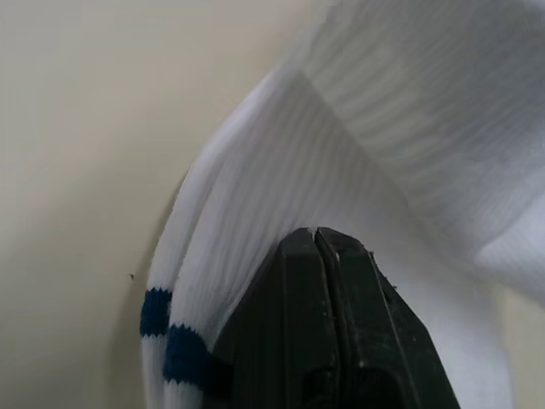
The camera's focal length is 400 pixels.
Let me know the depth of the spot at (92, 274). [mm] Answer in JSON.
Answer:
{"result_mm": 88}
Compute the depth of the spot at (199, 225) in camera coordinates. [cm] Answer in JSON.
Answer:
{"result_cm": 8.6}
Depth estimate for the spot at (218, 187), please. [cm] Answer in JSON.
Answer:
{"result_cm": 9.1}
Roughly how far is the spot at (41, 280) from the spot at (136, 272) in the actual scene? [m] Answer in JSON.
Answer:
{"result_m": 0.021}
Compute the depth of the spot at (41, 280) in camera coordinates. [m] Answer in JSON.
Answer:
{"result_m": 0.087}
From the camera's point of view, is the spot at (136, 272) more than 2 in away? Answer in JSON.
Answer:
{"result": true}
